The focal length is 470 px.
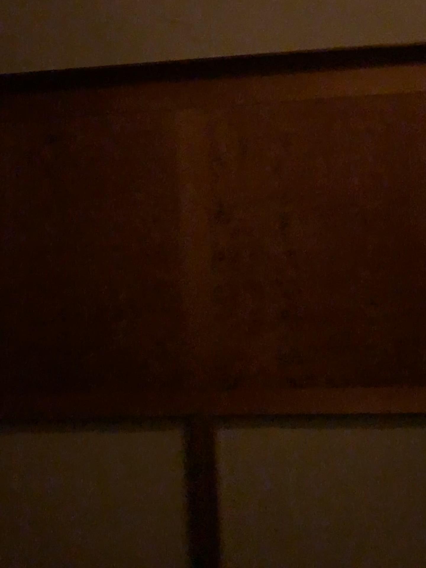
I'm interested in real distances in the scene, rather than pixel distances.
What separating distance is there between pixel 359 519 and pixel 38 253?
1641 mm

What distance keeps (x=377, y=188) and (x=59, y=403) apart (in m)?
1.50

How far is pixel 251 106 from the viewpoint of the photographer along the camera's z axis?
1.83 m

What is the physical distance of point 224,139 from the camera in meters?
1.84

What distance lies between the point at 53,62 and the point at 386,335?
170 centimetres

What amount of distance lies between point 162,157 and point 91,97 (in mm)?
369

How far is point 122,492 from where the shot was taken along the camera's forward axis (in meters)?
1.89

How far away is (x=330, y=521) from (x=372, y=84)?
66.9 inches

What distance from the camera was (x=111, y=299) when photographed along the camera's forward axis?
1862 mm

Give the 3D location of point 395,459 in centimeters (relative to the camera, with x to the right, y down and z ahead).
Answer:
(71, 71, 183)

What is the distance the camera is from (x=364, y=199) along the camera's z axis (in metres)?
1.81

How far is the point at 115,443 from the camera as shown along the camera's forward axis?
1893mm

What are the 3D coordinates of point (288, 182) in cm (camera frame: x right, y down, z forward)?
(30, -37, 183)

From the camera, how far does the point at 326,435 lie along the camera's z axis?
6.06 ft

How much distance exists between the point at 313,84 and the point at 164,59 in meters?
0.59

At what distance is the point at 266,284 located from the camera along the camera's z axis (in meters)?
1.83

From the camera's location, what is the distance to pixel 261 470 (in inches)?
73.2

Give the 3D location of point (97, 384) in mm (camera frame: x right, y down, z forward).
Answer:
(-453, 420, 1867)
